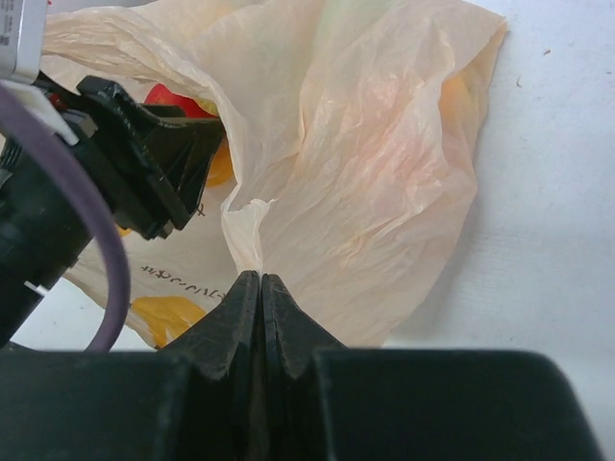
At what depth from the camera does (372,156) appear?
0.29 m

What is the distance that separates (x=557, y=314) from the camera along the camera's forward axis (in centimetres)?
29.3

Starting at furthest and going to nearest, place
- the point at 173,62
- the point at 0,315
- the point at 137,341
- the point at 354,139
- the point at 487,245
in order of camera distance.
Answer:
the point at 137,341, the point at 487,245, the point at 354,139, the point at 173,62, the point at 0,315

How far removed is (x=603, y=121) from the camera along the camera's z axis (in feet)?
1.00

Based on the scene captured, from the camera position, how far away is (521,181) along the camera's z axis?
1.039 feet

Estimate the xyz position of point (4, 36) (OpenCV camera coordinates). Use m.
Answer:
(-0.112, -0.072, 0.142)

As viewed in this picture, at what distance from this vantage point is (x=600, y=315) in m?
0.28

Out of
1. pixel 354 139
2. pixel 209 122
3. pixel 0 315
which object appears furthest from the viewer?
pixel 354 139

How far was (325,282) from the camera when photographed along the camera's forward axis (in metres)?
0.26

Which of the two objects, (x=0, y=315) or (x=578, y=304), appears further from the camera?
(x=578, y=304)

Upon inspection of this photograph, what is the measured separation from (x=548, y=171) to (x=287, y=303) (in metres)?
0.27

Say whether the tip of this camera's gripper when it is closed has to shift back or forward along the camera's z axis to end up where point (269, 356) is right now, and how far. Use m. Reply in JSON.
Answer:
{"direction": "back", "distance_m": 0.068}

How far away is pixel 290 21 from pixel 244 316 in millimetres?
280

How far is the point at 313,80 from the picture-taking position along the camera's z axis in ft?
1.00

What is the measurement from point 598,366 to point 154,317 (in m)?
0.28

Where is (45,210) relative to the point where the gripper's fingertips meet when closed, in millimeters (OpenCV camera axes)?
(-102, -27, 31)

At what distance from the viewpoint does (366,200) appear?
0.28 meters

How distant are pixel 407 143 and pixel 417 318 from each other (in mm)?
131

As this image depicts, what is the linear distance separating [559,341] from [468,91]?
0.18 metres

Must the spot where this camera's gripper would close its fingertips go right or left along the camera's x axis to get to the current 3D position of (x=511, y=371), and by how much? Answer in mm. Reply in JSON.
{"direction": "right", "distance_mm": 33}

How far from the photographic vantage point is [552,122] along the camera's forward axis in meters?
0.32

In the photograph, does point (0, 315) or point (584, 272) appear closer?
point (0, 315)

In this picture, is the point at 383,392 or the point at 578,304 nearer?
the point at 383,392

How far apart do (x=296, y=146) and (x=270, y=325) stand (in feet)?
0.69

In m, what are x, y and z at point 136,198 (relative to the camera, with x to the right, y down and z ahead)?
(-0.091, -0.017, 0.215)

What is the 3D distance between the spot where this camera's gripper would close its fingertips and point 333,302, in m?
0.12

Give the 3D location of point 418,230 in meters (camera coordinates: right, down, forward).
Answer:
(0.072, 0.000, 0.282)
